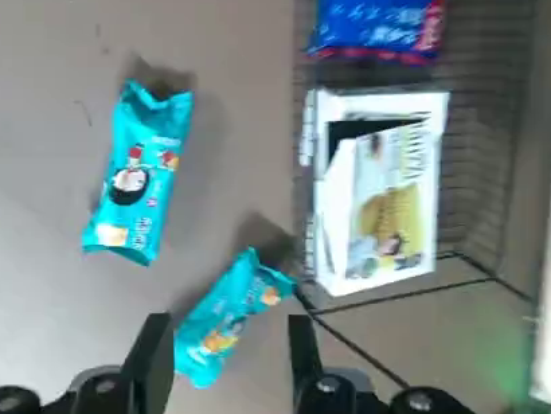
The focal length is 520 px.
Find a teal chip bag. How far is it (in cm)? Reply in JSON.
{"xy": [149, 127], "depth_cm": 35.7}
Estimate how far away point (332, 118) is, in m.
0.380
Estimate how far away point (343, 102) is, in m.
0.378
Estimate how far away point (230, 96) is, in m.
0.403
